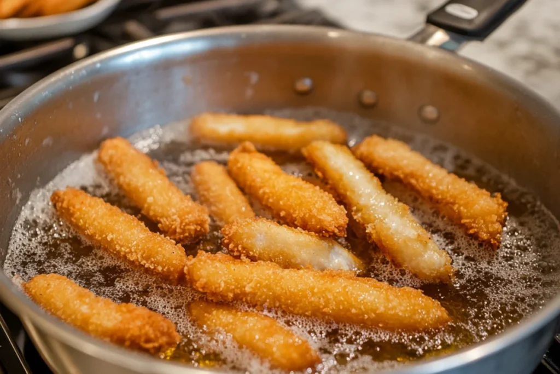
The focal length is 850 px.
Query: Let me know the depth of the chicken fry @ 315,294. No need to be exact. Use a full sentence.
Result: In this image, the depth of the chicken fry @ 315,294 is roughly 38 cm.
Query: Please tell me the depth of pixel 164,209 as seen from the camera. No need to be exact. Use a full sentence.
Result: Measured from the camera, pixel 164,209 is 44 cm away.
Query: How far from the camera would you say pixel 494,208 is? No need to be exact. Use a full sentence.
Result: The estimated depth of pixel 494,208 from the camera is 44 cm.
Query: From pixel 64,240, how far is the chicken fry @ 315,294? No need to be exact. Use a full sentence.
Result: The distance of pixel 64,240 from the chicken fry @ 315,294 is about 14 cm.
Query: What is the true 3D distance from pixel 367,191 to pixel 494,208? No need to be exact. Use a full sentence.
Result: The distance from pixel 367,191 to pixel 494,208 is 7 cm.
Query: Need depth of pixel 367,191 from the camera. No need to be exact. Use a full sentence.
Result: The estimated depth of pixel 367,191 from the camera is 44 cm.
